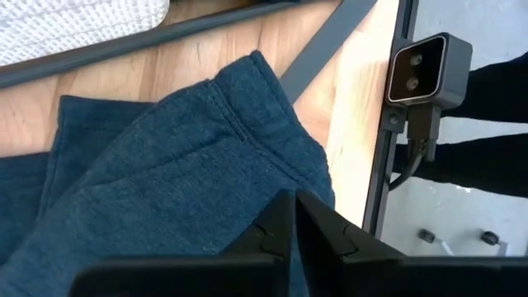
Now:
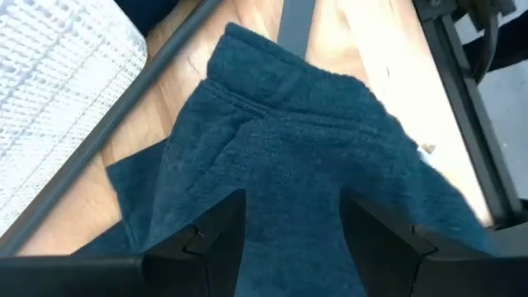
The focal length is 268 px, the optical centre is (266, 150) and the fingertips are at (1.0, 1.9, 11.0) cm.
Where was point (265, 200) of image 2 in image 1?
[214, 209]
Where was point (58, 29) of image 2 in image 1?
out of view
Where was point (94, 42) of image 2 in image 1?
out of view
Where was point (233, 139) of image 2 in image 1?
[211, 145]
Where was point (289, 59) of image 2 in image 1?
[286, 107]
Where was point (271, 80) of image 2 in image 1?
[265, 116]
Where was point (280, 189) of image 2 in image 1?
[231, 207]
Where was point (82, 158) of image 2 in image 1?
[36, 72]
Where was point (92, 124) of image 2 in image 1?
[70, 46]
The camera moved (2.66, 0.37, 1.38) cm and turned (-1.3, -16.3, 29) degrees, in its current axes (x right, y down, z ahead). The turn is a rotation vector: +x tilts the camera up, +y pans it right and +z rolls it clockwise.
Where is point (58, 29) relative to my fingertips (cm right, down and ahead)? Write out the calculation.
Match in image 1: out of view, so can't triangulate
Estimated depth ≈ 10.3 cm
Right of the camera = (x - centre x) * depth / focal length = (58 - 266) * 10.3 / 268 = -8.0 cm
Down from the camera = (y - centre y) * depth / focal length = (29 - 150) * 10.3 / 268 = -4.7 cm
Offset = (right, down, depth) - fingertips = (-8.0, -4.7, 10.3) - (1.0, 1.9, 11.0) = (-9.0, -6.6, -0.7) cm
Would the fingertips close on that exact spot? no
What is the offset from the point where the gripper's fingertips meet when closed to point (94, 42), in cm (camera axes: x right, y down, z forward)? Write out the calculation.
Match in image 1: out of view, so can't triangulate
Estimated depth ≈ 12.3 cm
Right of the camera ≈ -8.0 cm
Down from the camera ≈ -5.1 cm
Offset = (right, down, depth) - fingertips = (-8.0, -5.1, 12.3) - (1.0, 1.9, 11.0) = (-9.0, -7.0, 1.3) cm
Would the fingertips close on that exact spot? no
